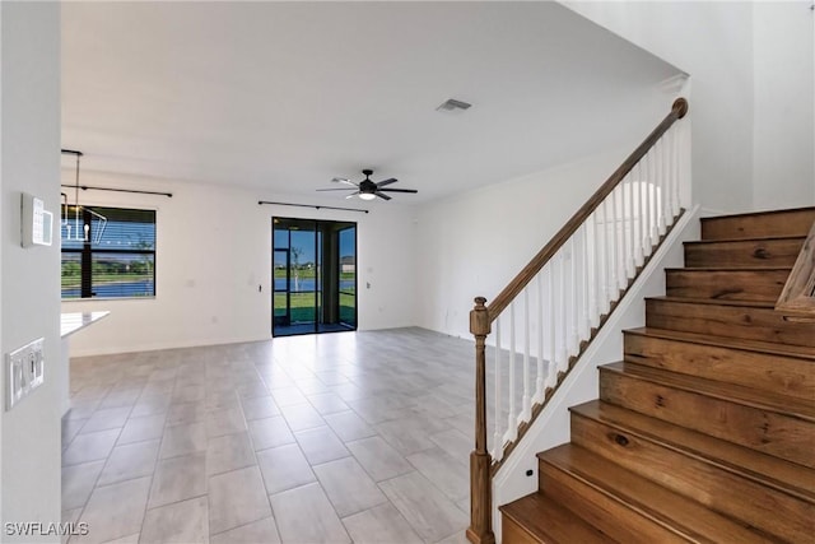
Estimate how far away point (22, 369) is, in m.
0.854
